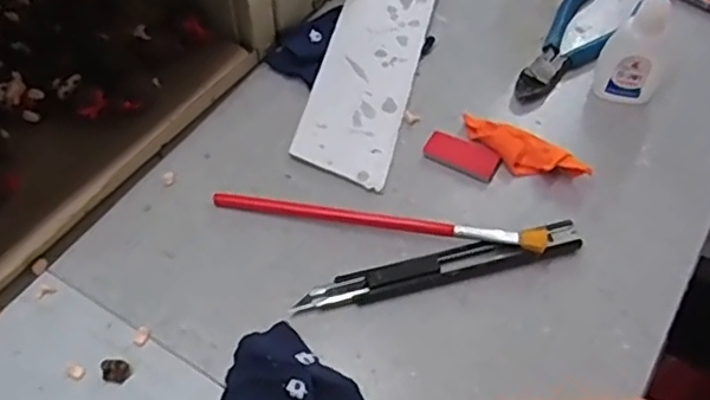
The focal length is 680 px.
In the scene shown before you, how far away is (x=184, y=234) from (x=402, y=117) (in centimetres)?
13.8

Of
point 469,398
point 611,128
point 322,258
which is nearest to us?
point 469,398

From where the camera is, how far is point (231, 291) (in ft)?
1.06

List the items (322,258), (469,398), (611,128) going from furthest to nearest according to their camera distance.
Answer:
(611,128) > (322,258) > (469,398)

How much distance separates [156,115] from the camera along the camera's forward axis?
36.9 cm

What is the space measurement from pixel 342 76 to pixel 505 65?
107 millimetres

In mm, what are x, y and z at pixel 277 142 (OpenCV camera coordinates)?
(-43, -32, 379)

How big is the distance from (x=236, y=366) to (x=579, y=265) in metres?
0.17

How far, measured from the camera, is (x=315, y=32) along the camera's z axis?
0.43 m

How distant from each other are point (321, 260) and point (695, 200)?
0.21 m

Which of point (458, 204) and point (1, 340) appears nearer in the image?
point (1, 340)

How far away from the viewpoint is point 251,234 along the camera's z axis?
34.1 cm

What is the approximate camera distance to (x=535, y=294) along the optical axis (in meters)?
0.32

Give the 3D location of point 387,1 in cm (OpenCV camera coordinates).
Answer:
(2.1, -12.8, 44.1)

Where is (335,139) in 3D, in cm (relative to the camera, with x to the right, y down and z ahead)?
(-1.1, -3.4, 37.7)

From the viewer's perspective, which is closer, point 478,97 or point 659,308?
point 659,308

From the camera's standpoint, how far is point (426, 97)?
40.2 centimetres

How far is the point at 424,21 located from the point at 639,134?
15.0cm

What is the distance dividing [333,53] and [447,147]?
0.317 ft

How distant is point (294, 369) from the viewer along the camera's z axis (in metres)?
0.29

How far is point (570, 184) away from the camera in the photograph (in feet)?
1.20

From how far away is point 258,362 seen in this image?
0.29m

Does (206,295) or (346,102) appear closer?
(206,295)
